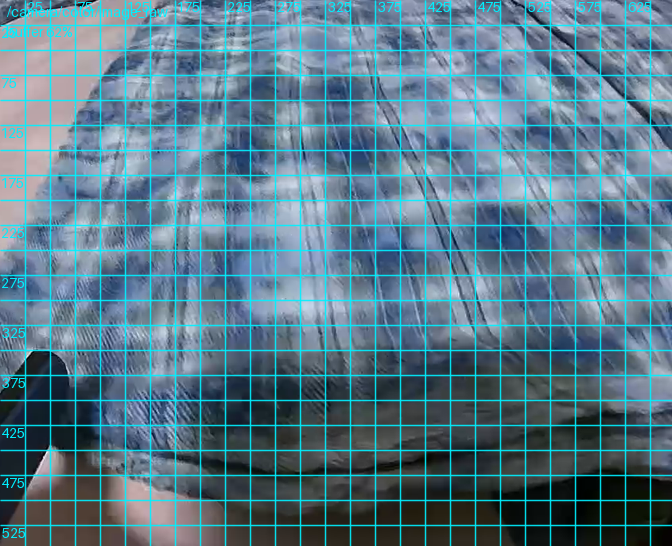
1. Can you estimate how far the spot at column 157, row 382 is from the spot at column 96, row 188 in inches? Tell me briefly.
Around 4 inches.
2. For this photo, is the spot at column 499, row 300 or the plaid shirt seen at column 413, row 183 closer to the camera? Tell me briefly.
The spot at column 499, row 300 is the nearer one.
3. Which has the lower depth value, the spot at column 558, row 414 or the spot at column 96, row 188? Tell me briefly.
The spot at column 558, row 414 is closer.
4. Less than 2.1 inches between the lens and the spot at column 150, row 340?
No
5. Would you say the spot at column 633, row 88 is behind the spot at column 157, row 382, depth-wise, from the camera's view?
Yes
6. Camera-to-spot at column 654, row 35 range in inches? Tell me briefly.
The spot at column 654, row 35 sits about 11 inches away.
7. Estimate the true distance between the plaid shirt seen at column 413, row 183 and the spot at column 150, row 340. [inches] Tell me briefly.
Close to 4 inches.
